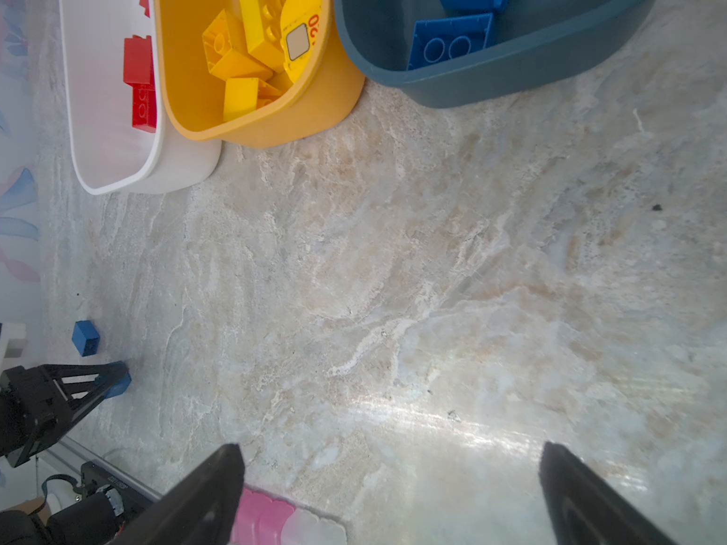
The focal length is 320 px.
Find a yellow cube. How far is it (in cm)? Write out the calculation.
Pixel: (229, 61)
Edges: (208, 68), (246, 44)
Apparent span = sqrt((246 - 208)**2 + (68 - 44)**2) = 45 px
Actual span ~ 3.7 cm
Distance from the camera = focal length * actual span / apparent span = 320 * 3.7 / 45 = 26.3 cm
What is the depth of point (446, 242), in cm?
21.8
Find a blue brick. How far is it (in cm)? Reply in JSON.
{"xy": [85, 337], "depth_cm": 44.4}
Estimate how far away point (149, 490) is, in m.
0.412
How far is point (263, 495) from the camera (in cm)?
31.0
